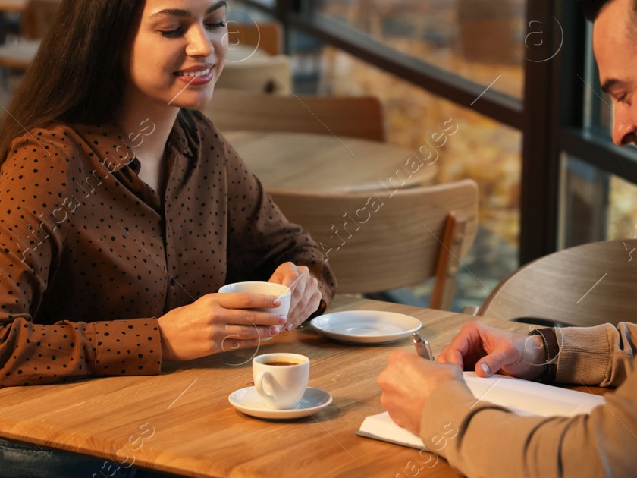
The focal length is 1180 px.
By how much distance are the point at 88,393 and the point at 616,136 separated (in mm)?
727

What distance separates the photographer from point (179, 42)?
1785 mm

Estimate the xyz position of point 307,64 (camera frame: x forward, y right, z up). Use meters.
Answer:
(5.99, -0.06, 0.88)

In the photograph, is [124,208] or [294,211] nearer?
[124,208]

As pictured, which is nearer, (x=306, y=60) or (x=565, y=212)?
(x=565, y=212)

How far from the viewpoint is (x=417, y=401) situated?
134 centimetres

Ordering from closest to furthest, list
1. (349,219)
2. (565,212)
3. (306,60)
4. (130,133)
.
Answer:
(130,133) → (349,219) → (565,212) → (306,60)

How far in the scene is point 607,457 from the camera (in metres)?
1.10

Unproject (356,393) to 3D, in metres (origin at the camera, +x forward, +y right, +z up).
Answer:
(1.52, 0.05, -0.20)

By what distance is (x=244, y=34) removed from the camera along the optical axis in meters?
4.77

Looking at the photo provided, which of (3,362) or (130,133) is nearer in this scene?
(3,362)

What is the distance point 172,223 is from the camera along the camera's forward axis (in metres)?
1.85

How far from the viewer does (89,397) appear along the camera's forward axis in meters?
1.49

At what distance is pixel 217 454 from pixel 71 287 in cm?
52

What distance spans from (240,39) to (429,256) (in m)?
2.53

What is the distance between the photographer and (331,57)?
5646 mm

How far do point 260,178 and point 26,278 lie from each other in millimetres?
1347

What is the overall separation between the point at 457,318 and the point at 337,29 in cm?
380

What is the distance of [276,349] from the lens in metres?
1.72

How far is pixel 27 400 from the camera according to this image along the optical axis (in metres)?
1.47

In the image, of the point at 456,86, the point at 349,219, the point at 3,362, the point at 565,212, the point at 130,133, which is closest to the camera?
the point at 3,362

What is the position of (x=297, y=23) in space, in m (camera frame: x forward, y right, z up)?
(5.85, -0.10, 1.07)

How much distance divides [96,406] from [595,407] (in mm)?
629
